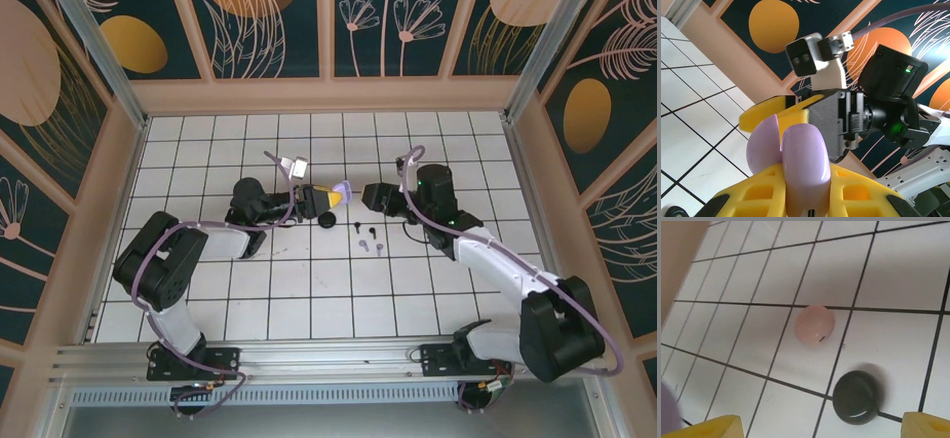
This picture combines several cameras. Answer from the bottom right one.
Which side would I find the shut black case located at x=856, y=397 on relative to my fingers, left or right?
right
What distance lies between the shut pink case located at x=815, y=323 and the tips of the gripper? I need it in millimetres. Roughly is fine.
246 millimetres
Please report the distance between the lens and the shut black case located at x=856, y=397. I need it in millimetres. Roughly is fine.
268 millimetres
